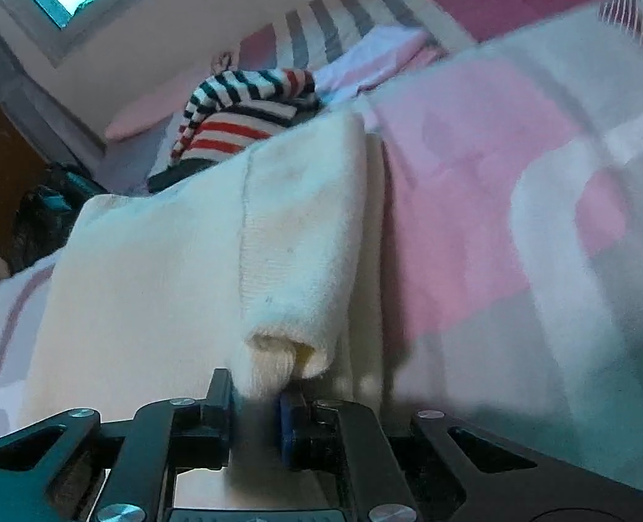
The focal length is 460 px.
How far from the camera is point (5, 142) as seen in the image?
5.549ft

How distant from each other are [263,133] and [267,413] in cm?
64.6

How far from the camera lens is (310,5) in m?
1.45

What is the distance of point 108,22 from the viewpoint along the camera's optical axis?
1.49 metres

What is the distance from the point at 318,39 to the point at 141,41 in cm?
81.3

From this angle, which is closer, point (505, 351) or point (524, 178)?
point (505, 351)

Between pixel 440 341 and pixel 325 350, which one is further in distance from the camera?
pixel 440 341

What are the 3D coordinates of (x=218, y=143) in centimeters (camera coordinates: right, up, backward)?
(-16.7, 19.6, -73.1)

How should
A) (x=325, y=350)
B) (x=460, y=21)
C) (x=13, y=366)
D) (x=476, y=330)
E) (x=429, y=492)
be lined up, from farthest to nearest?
(x=460, y=21) → (x=13, y=366) → (x=476, y=330) → (x=325, y=350) → (x=429, y=492)

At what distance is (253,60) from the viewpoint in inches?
53.36

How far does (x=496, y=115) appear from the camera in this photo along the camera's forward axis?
220 mm

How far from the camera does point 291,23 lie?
1414 mm

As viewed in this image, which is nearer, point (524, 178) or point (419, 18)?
point (524, 178)

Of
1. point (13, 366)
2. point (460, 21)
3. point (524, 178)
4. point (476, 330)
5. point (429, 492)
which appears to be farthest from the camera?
point (460, 21)

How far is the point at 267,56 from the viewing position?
1.32 meters

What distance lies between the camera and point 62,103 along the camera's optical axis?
167.3 centimetres

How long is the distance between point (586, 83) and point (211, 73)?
1.42 meters

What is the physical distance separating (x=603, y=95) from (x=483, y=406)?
17.0 centimetres

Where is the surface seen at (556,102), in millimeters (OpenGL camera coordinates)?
(123, 81, -206)

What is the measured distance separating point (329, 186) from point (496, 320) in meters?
0.08

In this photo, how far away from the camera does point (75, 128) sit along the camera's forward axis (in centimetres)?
169.0

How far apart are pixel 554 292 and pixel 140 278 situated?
16.4cm

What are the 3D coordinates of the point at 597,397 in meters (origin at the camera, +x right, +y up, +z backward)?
(0.086, -0.040, -0.119)
